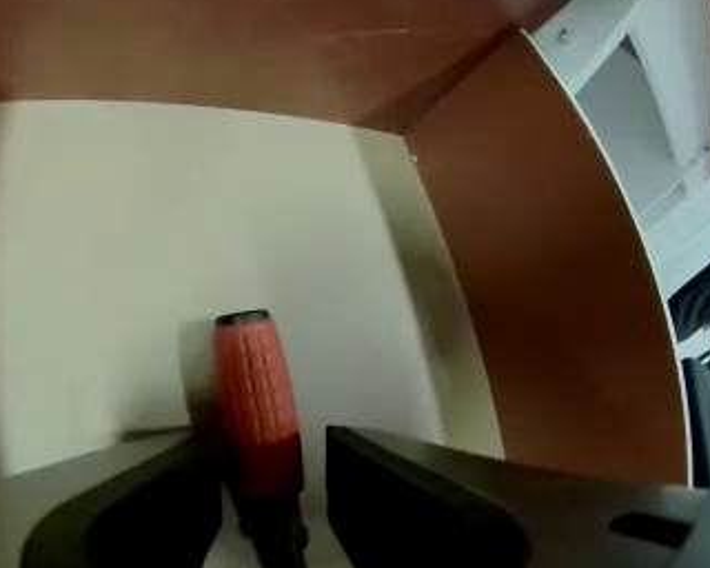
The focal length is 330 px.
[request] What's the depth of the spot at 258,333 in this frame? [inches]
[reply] 4.0 in.
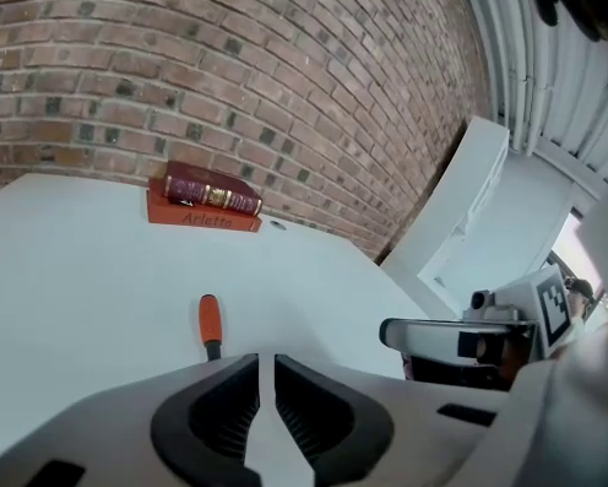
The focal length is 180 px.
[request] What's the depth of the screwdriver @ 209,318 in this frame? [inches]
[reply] 6.5 in.
